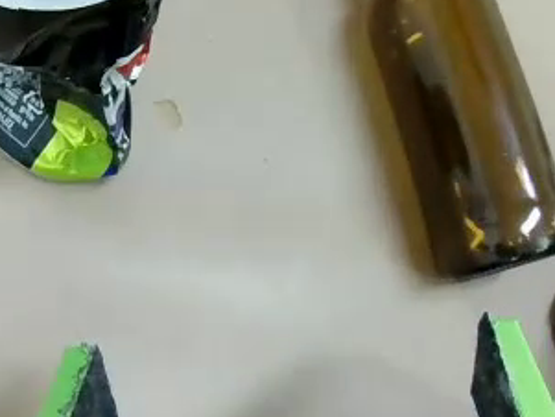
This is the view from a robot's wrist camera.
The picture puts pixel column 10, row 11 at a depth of 11.1 centimeters.
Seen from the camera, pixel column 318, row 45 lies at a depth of 27.4 centimeters.
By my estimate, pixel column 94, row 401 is 12.6 centimeters from the camera.
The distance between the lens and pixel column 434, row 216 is 24.8 centimeters.
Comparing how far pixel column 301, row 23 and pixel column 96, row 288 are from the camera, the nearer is pixel column 96, row 288.
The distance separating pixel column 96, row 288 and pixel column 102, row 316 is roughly 1.0 centimeters.
